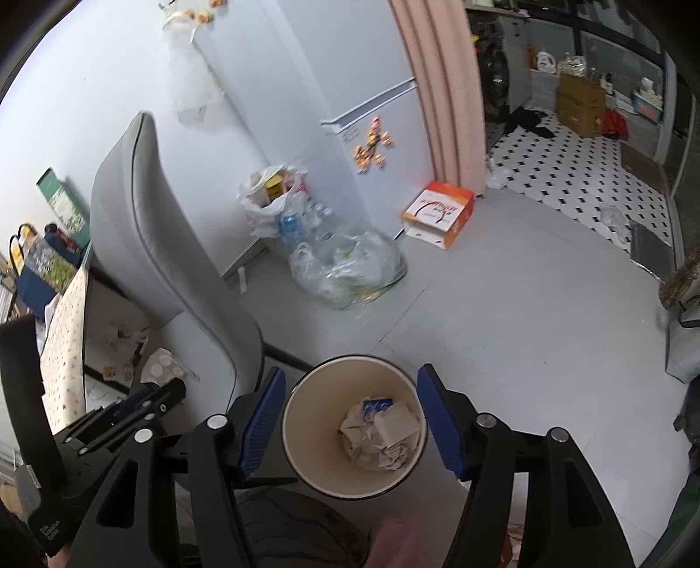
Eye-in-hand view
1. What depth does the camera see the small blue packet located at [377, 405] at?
Roughly 59.0 centimeters
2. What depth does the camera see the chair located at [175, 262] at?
Roughly 31.4 centimeters
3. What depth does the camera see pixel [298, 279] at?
Roughly 92.1 centimeters
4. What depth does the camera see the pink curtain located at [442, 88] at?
Roughly 68.3 centimeters
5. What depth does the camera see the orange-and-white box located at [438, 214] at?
Roughly 95.9 centimeters
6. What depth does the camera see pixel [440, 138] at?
Roughly 89.7 centimeters
